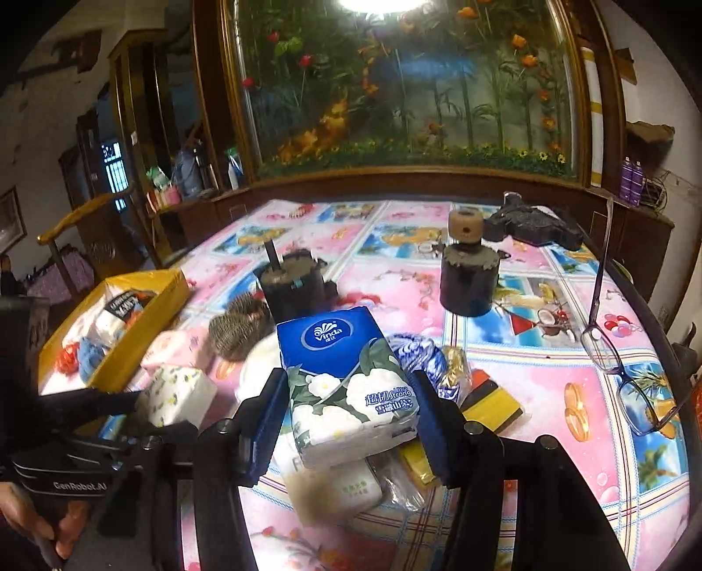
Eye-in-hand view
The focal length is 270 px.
Edge to edge, the rectangular tissue pack at [354, 407] spans 0.05 meters.
Measured from the camera, the farther of the rectangular tissue pack at [354, 407] and the pink tissue pack at [188, 348] is the pink tissue pack.
Between the pink tissue pack at [188, 348] and the rectangular tissue pack at [354, 407], the distance is 0.20 meters.
